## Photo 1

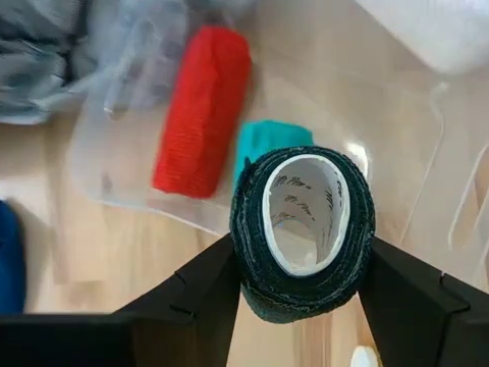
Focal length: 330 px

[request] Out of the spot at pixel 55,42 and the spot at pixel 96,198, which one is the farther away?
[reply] the spot at pixel 96,198
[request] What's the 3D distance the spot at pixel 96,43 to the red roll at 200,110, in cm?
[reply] 7.5 cm
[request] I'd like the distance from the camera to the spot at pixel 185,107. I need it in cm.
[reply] 20.1 cm
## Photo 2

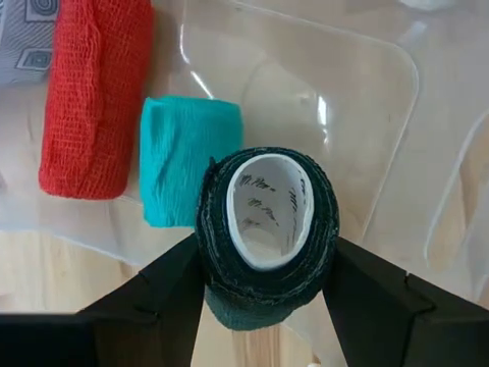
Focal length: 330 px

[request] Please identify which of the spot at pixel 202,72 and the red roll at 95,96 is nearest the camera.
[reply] the red roll at 95,96
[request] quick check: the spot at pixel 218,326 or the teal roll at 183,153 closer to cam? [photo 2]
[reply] the teal roll at 183,153
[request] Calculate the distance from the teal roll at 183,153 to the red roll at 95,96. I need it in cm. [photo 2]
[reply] 5.2 cm
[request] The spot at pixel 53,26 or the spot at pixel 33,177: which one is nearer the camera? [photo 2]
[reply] the spot at pixel 53,26
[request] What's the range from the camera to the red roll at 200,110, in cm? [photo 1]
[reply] 19.9 cm
